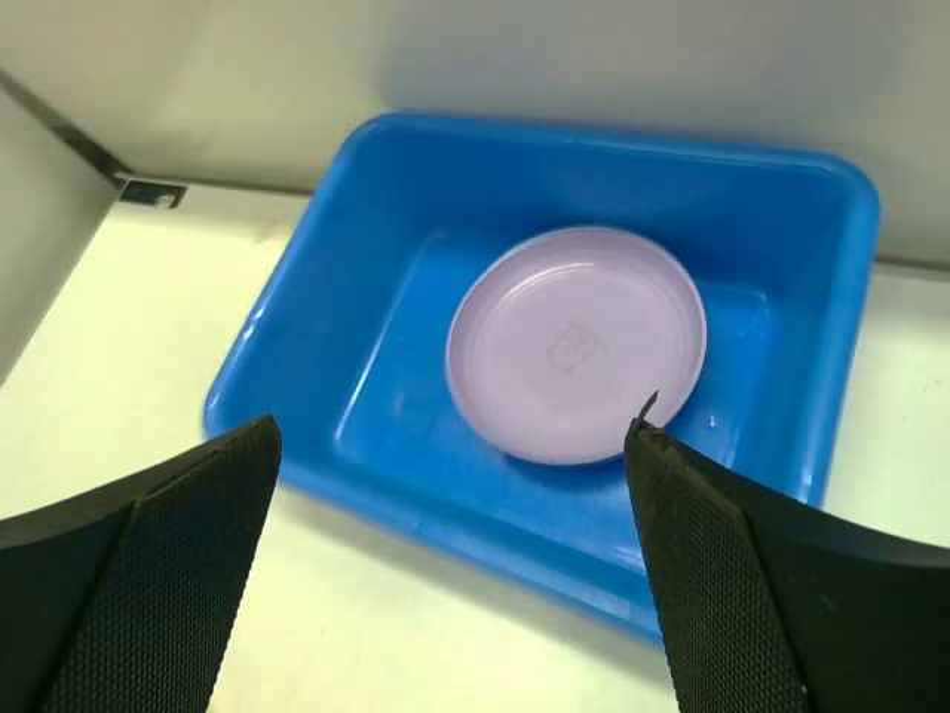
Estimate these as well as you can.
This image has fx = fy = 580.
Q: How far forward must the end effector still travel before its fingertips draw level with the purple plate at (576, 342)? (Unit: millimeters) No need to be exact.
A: 234mm
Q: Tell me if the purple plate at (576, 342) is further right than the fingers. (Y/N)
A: Y
